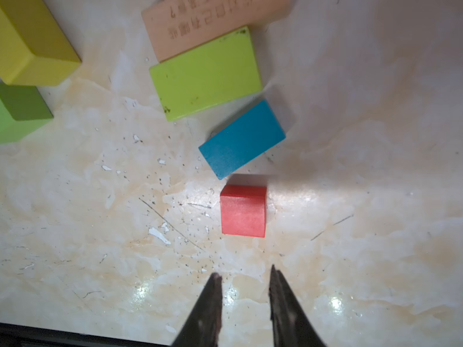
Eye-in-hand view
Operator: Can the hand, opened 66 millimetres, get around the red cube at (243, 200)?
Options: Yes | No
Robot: Yes
